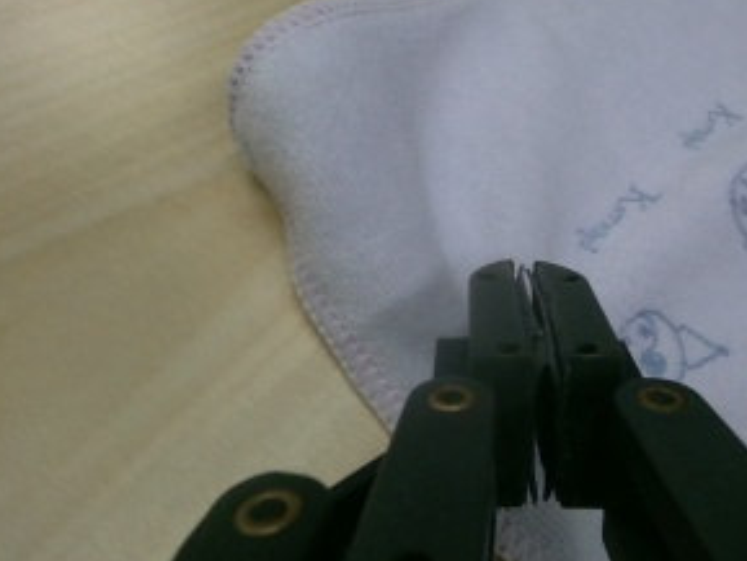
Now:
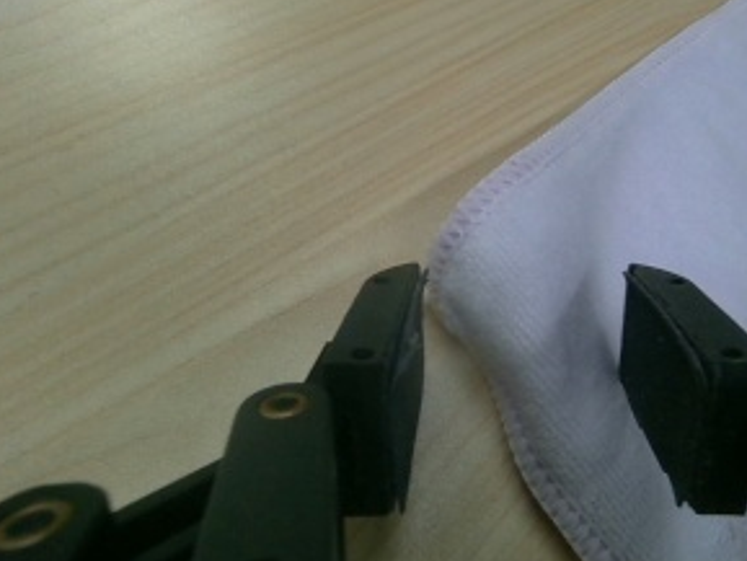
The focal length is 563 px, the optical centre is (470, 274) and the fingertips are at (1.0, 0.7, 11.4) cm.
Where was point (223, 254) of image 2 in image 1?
[45, 166]
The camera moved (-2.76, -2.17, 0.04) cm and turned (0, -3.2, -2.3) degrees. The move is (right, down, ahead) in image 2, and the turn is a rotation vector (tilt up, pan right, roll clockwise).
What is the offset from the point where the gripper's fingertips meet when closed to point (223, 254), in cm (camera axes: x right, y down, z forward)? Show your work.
In image 1: (45, 166)
Lens distortion: small
Corrected for the turn = (45, 166) rotated by (0, 3.2, 2.3) degrees = (97, 154)
Shift in x = 97 - 223 = -126 px
Pixels from centre = 97 - 470 = -373 px
Depth = (focal length × move right - pixels from centre × move ahead) / shift = (563 × (-2.76) - (-373) × 0.04) / (-126) = (-1553.88 - (-14.92)) / (-126) = -1538.96 / (-126) = 12.2 cm
Right of the camera = (x - centre x) × depth / focal length = (223 - 470) × 12.2 / 563 = -5.4 cm
Down from the camera = (y - centre y) × depth / focal length = (254 - 274) × 12.2 / 563 = -0.4 cm
Offset = (right, down, depth) - fingertips = (-5.4, -0.4, 12.2) - (1.0, 0.7, 11.4) = (-6.4, -1.1, 0.8) cm
Would the fingertips close on that exact spot? no
